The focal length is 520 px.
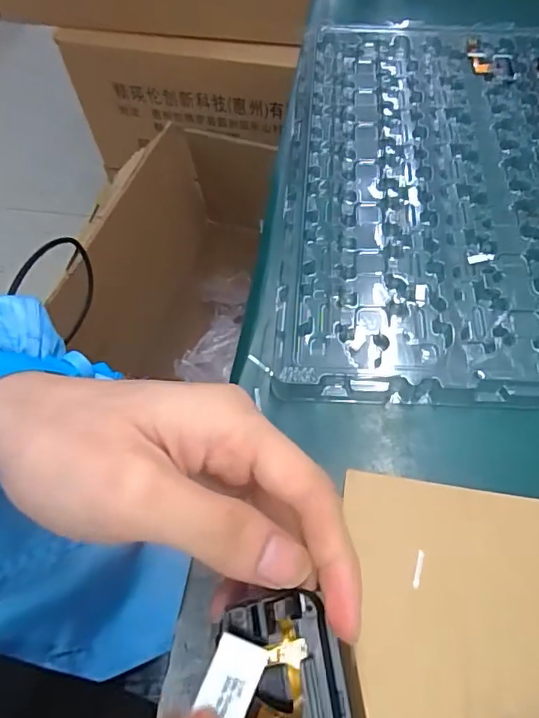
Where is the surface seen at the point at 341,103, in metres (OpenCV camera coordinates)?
(0.061, -0.215, 0.410)

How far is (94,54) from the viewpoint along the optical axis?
803 mm

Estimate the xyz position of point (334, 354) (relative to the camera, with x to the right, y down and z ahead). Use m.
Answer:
(0.039, -0.003, 0.298)

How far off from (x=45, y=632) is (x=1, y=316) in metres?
0.211

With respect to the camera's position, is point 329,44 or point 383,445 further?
point 329,44

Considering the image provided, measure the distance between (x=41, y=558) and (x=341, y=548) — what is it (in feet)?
0.812

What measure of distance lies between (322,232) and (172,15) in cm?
62.7

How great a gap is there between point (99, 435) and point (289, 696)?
103 millimetres

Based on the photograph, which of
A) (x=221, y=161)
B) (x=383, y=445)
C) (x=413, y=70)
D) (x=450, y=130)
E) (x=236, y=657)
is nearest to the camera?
(x=236, y=657)

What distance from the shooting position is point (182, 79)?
0.803 m

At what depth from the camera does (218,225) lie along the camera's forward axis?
35.22 inches

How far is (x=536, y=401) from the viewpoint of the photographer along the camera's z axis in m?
0.276

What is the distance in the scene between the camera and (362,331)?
309 mm

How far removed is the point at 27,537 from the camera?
1.157ft

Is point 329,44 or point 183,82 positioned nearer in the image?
point 329,44

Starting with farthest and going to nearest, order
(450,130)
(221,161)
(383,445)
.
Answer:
(221,161) > (450,130) > (383,445)

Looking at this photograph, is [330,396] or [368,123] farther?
[368,123]

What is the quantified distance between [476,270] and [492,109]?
0.572 ft

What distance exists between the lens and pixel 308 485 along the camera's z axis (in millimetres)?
184

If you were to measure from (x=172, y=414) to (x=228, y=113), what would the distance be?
2.587 ft

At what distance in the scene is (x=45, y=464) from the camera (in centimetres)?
17.6

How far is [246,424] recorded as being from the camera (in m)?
0.184

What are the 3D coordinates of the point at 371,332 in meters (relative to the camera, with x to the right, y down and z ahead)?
(0.063, -0.017, 0.309)
